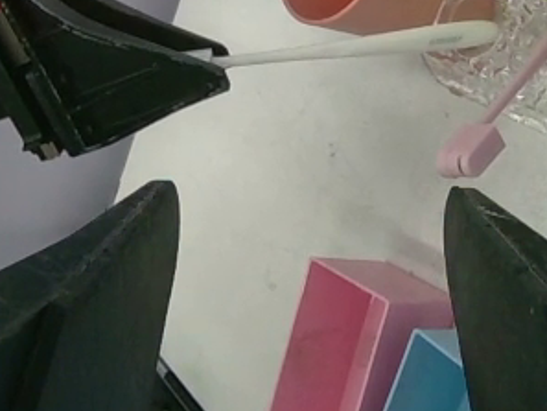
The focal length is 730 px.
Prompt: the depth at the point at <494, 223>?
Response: About 115 millimetres from the camera.

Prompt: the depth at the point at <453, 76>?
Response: About 493 millimetres from the camera.

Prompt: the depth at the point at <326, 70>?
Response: About 593 millimetres from the camera.

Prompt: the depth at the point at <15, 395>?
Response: About 76 millimetres from the camera.

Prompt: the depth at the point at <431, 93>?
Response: About 507 millimetres from the camera.

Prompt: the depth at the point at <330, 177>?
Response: About 581 millimetres from the camera.

